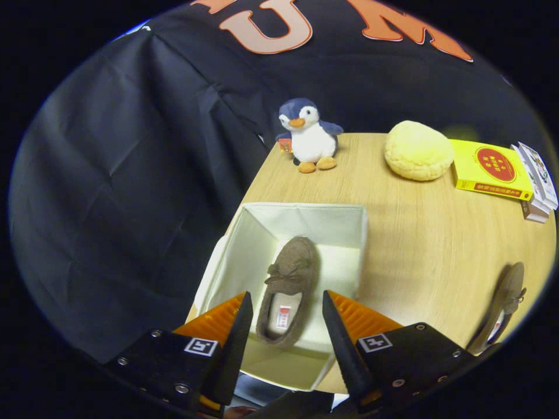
Q1. Range to the counter @ (431, 244) in inches? Leave out the unit.
A1. 10.8

Q2. Range to the open box @ (350, 233) in inches? Leave out the unit.
A2. 10.5

Q3. Range to the spot at pixel (197, 229) in inches? Leave out the unit.
A3. 31.8

Q4. Range to the ribbed orange wedge @ (219, 317) in inches? Leave out the unit.
A4. 4.0

Q5. Range to the spot at pixel (419, 133) in inches? Leave out the unit.
A5. 11.5

Q6. Range to the spot at pixel (242, 212) in inches? Leave out the unit.
A6. 11.1

Q7. how far past the spot at pixel (349, 102) is the spot at pixel (246, 102), depth-wise
Report lengths in inches. Leave out the unit.
A7. 8.2

Q8. Estimate how far from the lens the spot at pixel (448, 191) is. Report lengths in inches. Leave out the unit.
A8. 12.1

